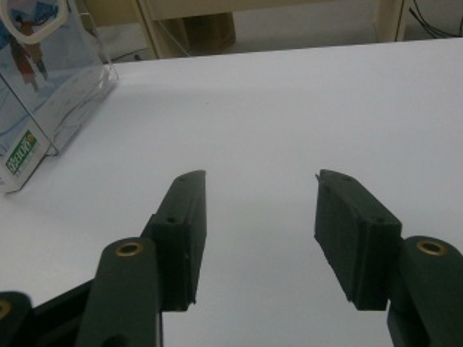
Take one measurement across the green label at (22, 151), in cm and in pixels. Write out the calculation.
Physical size: about 3.8 cm
Edge pixels: (10, 170), (33, 136)
Apparent size = sqrt((33 - 10)^2 + (170 - 136)^2) = 41 px
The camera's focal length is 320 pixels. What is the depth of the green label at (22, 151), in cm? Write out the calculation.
Distance = focal length * physical size / apparent size = 320 * 3.8 / 41 = 29.7 cm
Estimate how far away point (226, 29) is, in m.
1.933
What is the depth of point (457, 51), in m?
0.319
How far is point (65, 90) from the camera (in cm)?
33.1
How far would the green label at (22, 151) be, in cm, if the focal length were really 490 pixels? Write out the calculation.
Distance = focal length * physical size / apparent size = 490 * 3.8 / 41 = 45.4 cm
